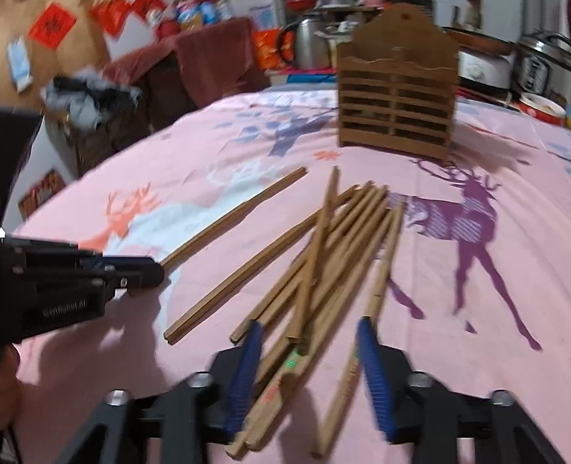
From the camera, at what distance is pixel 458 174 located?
0.266m

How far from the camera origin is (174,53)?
52.90 inches

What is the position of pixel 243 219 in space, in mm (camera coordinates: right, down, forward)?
(-36, -11, 242)

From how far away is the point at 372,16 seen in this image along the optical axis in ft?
5.133

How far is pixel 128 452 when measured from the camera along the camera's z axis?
45 mm

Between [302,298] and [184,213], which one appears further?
[184,213]

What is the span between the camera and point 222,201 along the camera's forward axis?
0.875 feet

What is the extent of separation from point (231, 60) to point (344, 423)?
7.022 feet

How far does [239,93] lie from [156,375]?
218.2 centimetres

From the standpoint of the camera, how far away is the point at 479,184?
0.801 feet

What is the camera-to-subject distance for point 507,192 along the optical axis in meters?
0.227

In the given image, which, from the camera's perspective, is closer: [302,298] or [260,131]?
[302,298]

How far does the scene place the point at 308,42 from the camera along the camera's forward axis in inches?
35.10

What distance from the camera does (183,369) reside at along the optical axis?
0.457ft

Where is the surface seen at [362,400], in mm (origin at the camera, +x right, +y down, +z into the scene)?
(36, 81, 116)

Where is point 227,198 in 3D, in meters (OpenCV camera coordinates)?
(-0.056, -0.033, 0.270)

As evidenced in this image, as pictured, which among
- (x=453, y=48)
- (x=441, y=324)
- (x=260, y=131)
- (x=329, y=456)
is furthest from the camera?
(x=260, y=131)

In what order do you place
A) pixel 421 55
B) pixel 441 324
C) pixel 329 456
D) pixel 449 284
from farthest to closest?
pixel 421 55 → pixel 449 284 → pixel 441 324 → pixel 329 456

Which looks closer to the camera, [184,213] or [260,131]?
[184,213]

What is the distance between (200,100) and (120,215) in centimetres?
165.3

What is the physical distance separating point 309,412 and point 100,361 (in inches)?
5.37

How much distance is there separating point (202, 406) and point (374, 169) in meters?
0.276

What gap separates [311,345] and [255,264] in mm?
74
